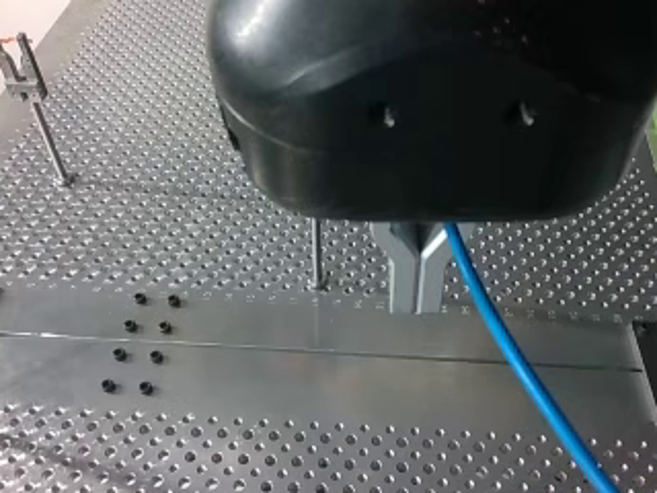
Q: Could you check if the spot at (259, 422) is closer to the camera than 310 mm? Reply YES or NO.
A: NO
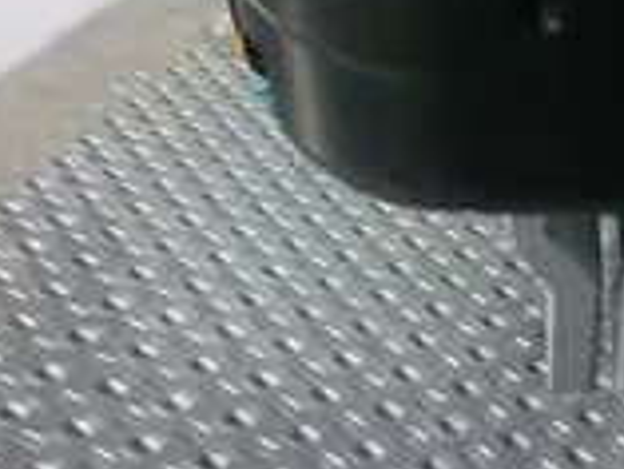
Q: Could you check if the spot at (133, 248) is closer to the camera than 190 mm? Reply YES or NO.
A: NO
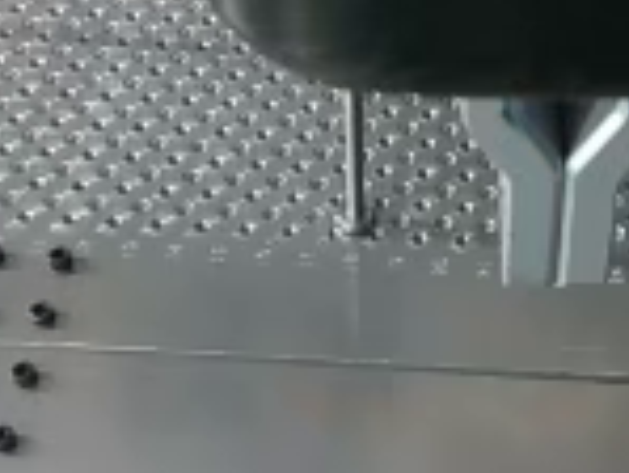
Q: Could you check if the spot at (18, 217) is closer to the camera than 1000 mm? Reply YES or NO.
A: YES
